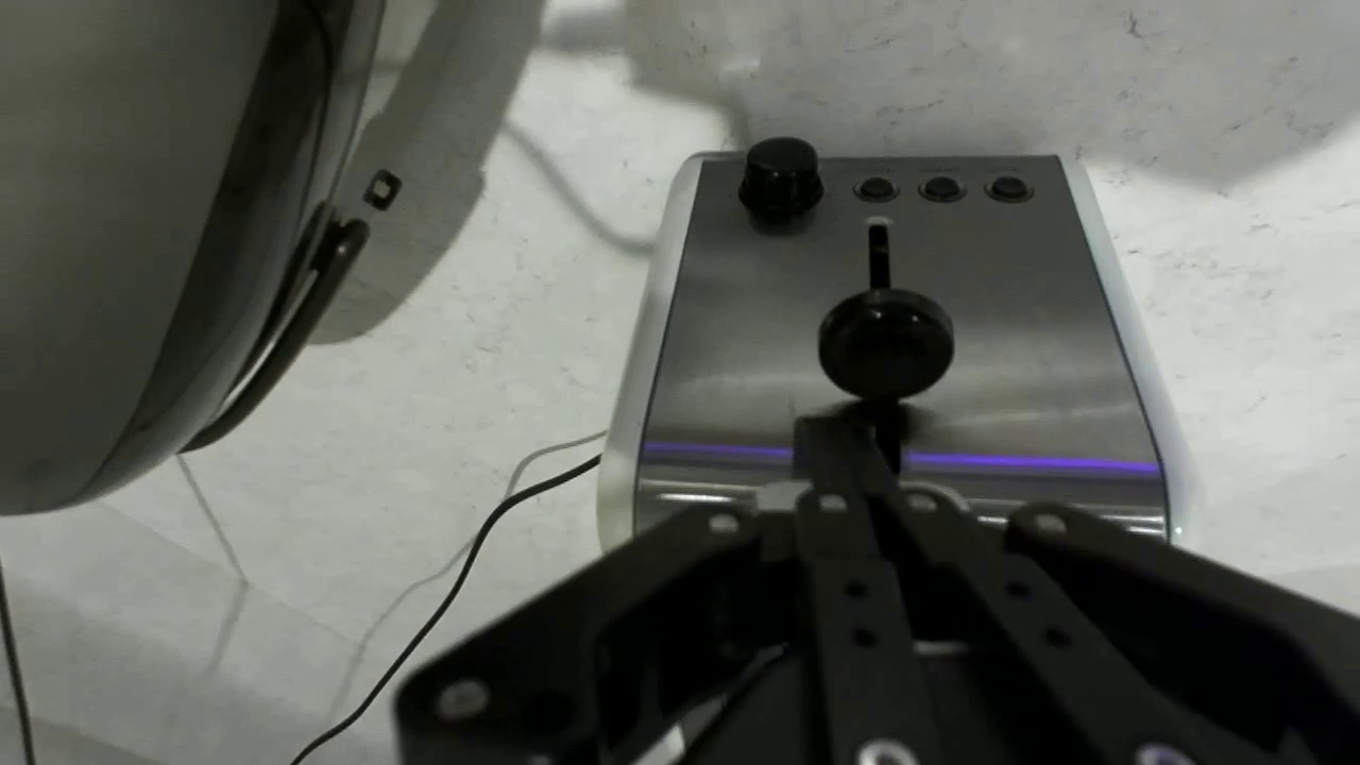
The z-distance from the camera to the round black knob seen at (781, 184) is 26 centimeters.
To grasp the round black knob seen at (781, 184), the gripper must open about 3 centimeters.
